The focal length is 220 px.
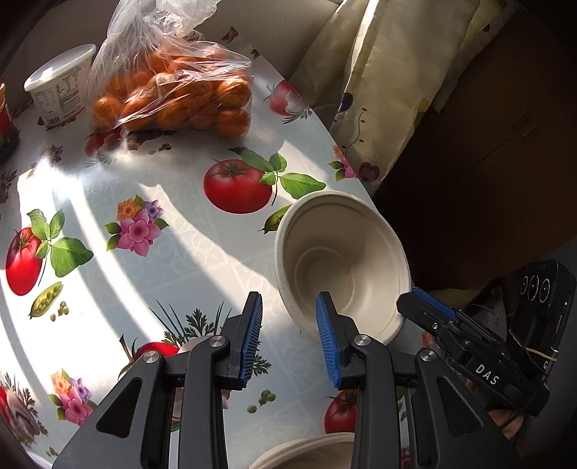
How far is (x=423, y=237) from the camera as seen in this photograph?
78.6 centimetres

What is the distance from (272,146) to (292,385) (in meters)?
0.253

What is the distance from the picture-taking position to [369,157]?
1.270 ft

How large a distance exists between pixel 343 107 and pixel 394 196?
608 mm

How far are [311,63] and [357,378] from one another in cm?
59.6

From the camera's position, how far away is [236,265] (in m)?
0.179

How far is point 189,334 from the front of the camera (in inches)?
5.64

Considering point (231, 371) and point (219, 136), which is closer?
point (231, 371)

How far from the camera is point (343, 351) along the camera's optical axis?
0.244 ft

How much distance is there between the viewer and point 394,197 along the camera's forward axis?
828 mm

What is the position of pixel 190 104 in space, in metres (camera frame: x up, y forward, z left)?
(0.142, 0.181, 0.100)

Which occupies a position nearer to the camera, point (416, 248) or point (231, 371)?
point (231, 371)

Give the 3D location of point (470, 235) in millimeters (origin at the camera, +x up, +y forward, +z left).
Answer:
(26, 625, -692)

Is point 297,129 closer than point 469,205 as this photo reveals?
Yes

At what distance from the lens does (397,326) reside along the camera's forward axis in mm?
153

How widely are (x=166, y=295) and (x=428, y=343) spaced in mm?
298

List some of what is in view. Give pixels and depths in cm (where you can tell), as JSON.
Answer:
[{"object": "table", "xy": [188, 253], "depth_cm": 16.7}, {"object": "white lidded tub", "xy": [61, 90]}, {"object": "pale bowl", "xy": [343, 267], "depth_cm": 21.2}]

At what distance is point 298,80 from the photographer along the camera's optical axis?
467mm
